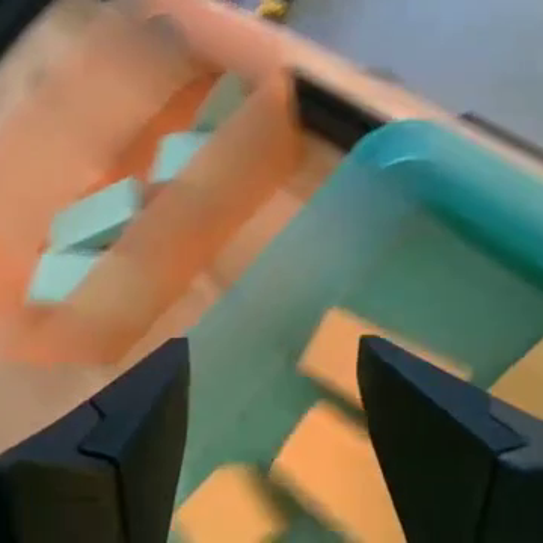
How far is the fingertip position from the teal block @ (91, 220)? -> 0.210 meters
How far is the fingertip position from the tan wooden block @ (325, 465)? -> 0.091 meters
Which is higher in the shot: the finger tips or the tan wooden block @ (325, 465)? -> the finger tips
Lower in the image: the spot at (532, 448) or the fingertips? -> the spot at (532, 448)
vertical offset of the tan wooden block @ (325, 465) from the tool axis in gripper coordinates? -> down by 0.074 meters
